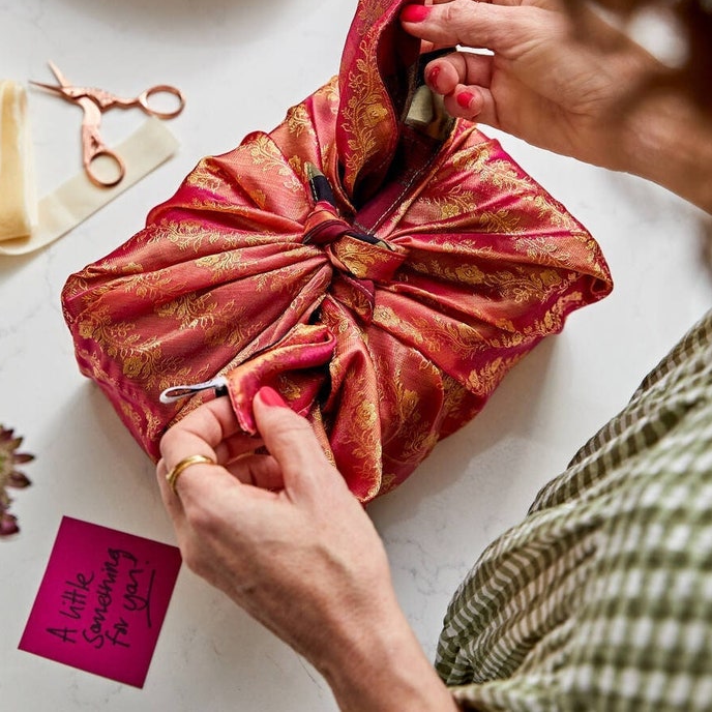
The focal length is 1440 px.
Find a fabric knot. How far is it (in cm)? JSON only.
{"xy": [349, 250], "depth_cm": 71.1}
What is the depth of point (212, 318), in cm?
71.3
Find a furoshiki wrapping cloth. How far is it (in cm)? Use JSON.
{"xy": [339, 263], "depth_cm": 71.3}
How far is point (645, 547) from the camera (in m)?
0.53
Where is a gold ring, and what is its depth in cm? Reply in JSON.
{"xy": [183, 466], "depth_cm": 61.0}
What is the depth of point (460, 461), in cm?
79.9
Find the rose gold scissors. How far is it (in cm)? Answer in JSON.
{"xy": [95, 114], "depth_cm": 84.7}
